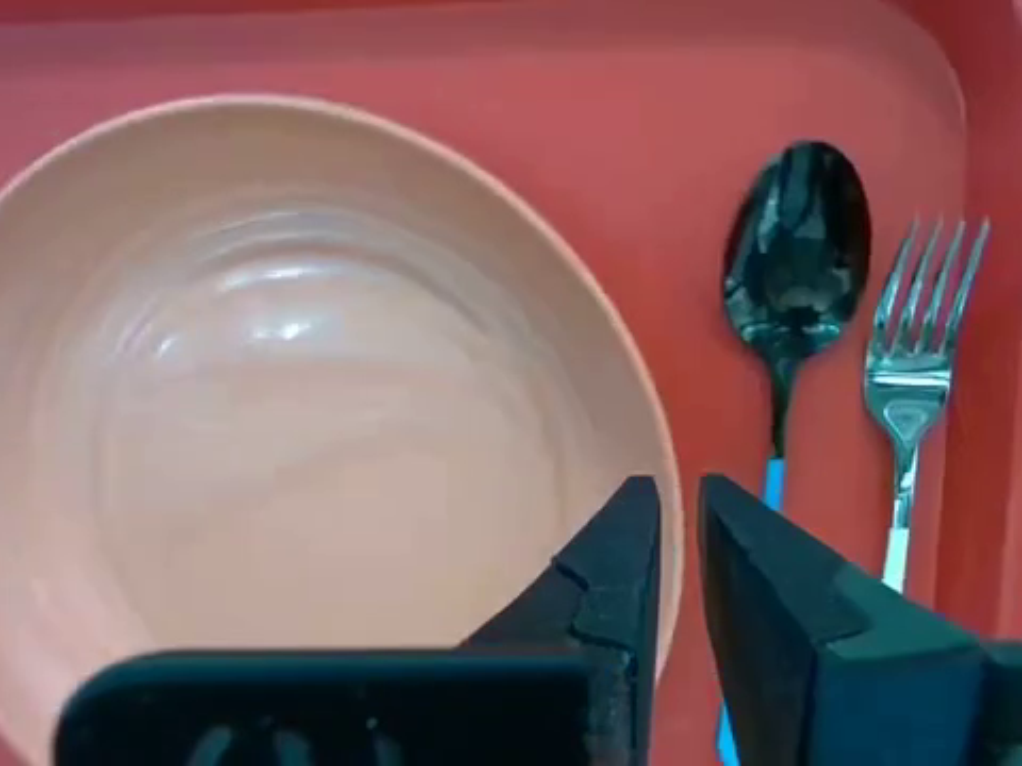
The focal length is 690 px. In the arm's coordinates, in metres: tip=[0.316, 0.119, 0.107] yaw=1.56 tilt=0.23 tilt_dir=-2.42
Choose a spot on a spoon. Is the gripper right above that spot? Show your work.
Spoon: at (797, 269)
Going straight down, the gripper lands at: (704, 378)
Offset right in the picture ≈ 0.026 m
Offset up in the picture ≈ 0.035 m
Picture right, in the arm's axes = (cos(yaw), sin(yaw)) = (cos(1.56), sin(1.56)) = (0.011, 1.000)
Picture up, in the arm's axes = (-sin(yaw), cos(yaw)) = (-1.000, 0.011)
Move = offset right × picture right + offset up × picture up = 0.026 × (0.011, 1.000) + 0.035 × (-1.000, 0.011) = (-0.035, 0.026) m
New position = tip + move = (0.316, 0.119) + (-0.035, 0.026) = (0.281, 0.145) m
Length of the move = √((-0.035)² + 0.026²) = 0.044 m
Lined up (within 0.02 m)? 0.044 ≥ 0.02, so no
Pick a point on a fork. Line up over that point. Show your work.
Fork: at (910, 358)
Going straight down, the gripper lands at: (704, 378)
Offset right in the picture ≈ 0.062 m
Offset up in the picture ≈ 0.008 m
Picture right, in the arm's axes = (cos(yaw), sin(yaw)) = (cos(1.56), sin(1.56)) = (0.011, 1.000)
Picture up, in the arm's axes = (-sin(yaw), cos(yaw)) = (-1.000, 0.011)
Move = offset right × picture right + offset up × picture up = 0.062 × (0.011, 1.000) + 0.008 × (-1.000, 0.011) = (-0.007, 0.062) m
New position = tip + move = (0.316, 0.119) + (-0.007, 0.062) = (0.309, 0.181) m
Length of the move = √((-0.007)² + 0.062²) = 0.062 m
Lined up before moving (within 0.02 m)? 0.062 ≥ 0.02, so no
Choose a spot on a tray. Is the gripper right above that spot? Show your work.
Tray: at (620, 103)
Going straight down, the gripper lands at: (704, 378)
Offset right in the picture ≈ -0.028 m
Offset up in the picture ≈ 0.085 m
Picture right, in the arm's axes = (cos(yaw), sin(yaw)) = (cos(1.56), sin(1.56)) = (0.011, 1.000)
Picture up, in the arm's axes = (-sin(yaw), cos(yaw)) = (-1.000, 0.011)
Move = offset right × picture right + offset up × picture up = -0.028 × (0.011, 1.000) + 0.085 × (-1.000, 0.011) = (-0.085, -0.027) m
New position = tip + move = (0.316, 0.119) + (-0.085, -0.027) = (0.231, 0.092) m
Length of the move = √((-0.085)² + (-0.027)²) = 0.089 m
Lined up (within 0.02 m)? 0.089 ≥ 0.02, so no
